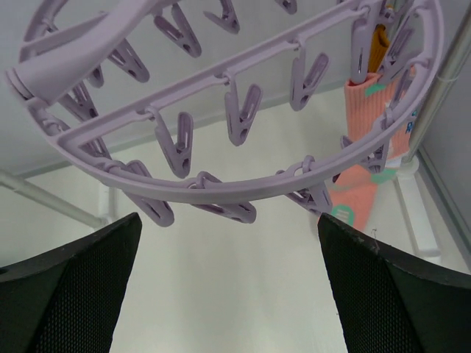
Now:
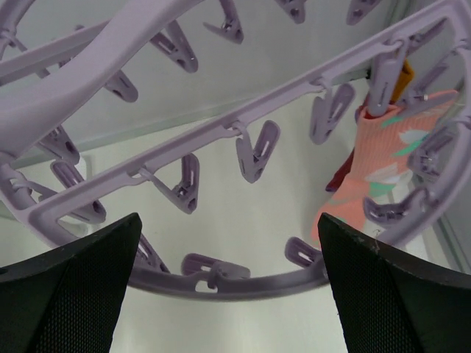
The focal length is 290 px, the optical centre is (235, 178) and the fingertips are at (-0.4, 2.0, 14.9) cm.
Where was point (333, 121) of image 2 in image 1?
[310, 87]
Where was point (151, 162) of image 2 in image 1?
[156, 103]
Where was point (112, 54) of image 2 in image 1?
[119, 25]
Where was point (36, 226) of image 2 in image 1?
[64, 148]
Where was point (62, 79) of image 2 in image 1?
[80, 45]
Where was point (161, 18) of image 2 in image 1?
out of view
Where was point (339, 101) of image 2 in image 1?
[317, 70]
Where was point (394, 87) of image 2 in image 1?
[370, 53]
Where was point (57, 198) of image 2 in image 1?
[79, 127]
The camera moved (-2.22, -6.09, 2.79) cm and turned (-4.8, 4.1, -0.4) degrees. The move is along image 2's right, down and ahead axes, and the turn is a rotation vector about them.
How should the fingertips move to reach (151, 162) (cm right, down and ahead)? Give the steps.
Match in image 1: (156, 103)
Lens distortion: small
Corrected for the turn = (156, 103) rotated by (4.8, -4.1, 0.4) degrees = (131, 74)
Disparity in y = 74 − 162 = -88 px
Pixels from centre = 74 − 178 = -104 px
Depth = (focal length × move down − pixels from centre × move ahead) / disparity = (290 × (-6.09) − (-104) × 2.79) / (-88) = (-1766.1 − (-290.16)) / (-88) = -1475.94 / (-88) = 16.8 cm
Right of the camera = (x − centre x) × depth / focal length = (151 − 235) × 16.8 / 290 = -4.9 cm
Down from the camera = (y − centre y) × depth / focal length = (162 − 178) × 16.8 / 290 = -0.9 cm
From the fingertips = (right, down, depth) − fingertips = (-4.9, -0.9, 16.8) − (-0.4, 2.0, 14.9) = (-4.5, -2.9, 1.9) cm
Would closing now pinch that exact spot? no
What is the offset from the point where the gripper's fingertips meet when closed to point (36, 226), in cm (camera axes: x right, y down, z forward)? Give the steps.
Match in image 1: (64, 148)
Lens distortion: small
Corrected for the turn = (64, 148) rotated by (4.8, -4.1, 0.4) degrees = (33, 120)
Disparity in y = 120 − 226 = -106 px
Pixels from centre = 120 − 178 = -58 px
Depth = (focal length × move down − pixels from centre × move ahead) / disparity = (290 × (-6.09) − (-58) × 2.79) / (-106) = (-1766.1 − (-161.82)) / (-106) = -1604.28 / (-106) = 15.1 cm
Right of the camera ≈ -10.5 cm
Down from the camera ≈ 2.6 cm
From the fingertips = (right, down, depth) − fingertips = (-10.5, 2.6, 15.1) − (-0.4, 2.0, 14.9) = (-10.1, 0.6, 0.2) cm
Would closing now pinch that exact spot? no
